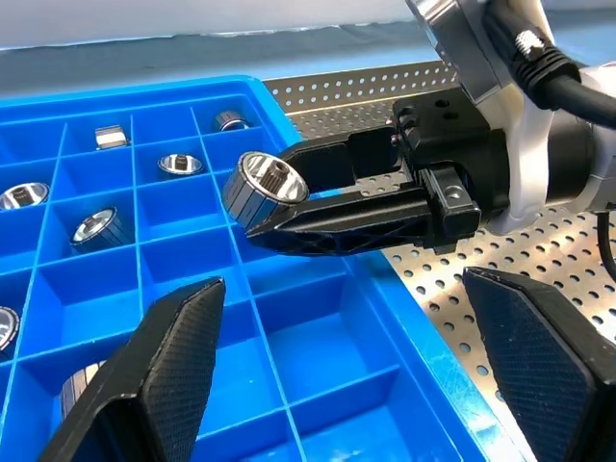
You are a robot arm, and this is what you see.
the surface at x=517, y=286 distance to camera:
3.2 inches
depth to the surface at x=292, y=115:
16.6 inches
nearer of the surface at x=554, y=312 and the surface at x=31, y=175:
the surface at x=554, y=312
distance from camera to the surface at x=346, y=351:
8.0 inches
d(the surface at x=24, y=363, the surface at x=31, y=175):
6.3 inches
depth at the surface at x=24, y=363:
6.2 inches
